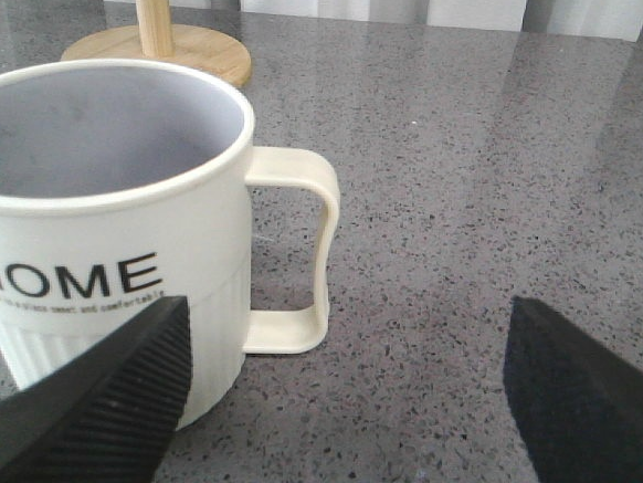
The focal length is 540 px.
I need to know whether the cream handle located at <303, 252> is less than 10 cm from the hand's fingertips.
Nope
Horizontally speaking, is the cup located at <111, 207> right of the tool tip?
Nope
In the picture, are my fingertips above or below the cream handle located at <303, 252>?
Below
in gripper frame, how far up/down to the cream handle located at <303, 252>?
Down 3.8 cm
